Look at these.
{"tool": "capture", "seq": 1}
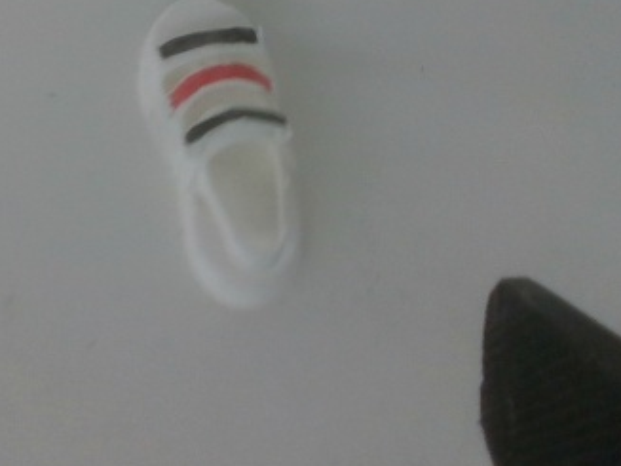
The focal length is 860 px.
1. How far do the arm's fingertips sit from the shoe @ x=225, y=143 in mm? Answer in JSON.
{"answer_mm": 203}
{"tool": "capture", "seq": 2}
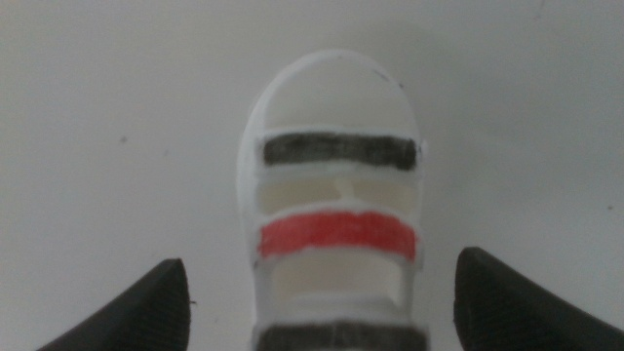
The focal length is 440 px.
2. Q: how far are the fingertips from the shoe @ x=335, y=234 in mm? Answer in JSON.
{"answer_mm": 22}
